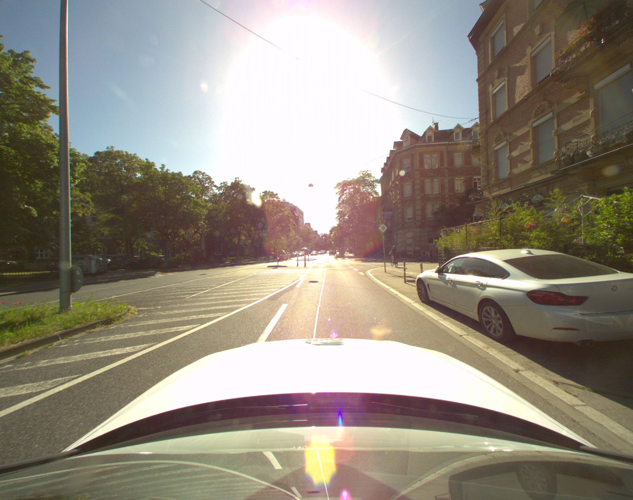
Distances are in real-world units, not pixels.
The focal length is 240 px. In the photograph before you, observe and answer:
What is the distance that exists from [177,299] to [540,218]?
46.3ft

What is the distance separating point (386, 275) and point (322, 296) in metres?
6.43

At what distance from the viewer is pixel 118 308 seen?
220 inches

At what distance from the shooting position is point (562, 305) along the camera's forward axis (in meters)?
3.08

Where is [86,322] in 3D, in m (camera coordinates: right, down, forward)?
(-4.68, 1.45, 4.73)

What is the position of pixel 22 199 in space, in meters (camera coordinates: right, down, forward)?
(-18.07, -2.94, 14.35)

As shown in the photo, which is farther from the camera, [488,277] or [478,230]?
[478,230]

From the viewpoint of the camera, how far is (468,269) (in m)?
4.73

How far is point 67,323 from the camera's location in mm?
4486

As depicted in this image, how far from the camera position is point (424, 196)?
32730 mm

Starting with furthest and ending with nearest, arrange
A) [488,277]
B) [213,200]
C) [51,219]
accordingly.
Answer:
[213,200]
[51,219]
[488,277]

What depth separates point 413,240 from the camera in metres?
29.2

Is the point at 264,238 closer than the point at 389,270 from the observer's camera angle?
No

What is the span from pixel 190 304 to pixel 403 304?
598 centimetres

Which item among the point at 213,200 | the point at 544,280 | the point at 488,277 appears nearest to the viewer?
the point at 544,280

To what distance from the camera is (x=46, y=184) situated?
1574cm

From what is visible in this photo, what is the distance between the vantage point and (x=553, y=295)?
3.15 m

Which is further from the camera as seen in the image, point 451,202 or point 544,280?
point 451,202

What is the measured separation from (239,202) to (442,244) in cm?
3808

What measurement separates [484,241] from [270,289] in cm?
1028

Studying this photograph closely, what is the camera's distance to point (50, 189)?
1598cm

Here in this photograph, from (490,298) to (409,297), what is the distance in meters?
3.39

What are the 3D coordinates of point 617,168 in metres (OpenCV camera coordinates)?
(10.79, -2.88, 8.61)
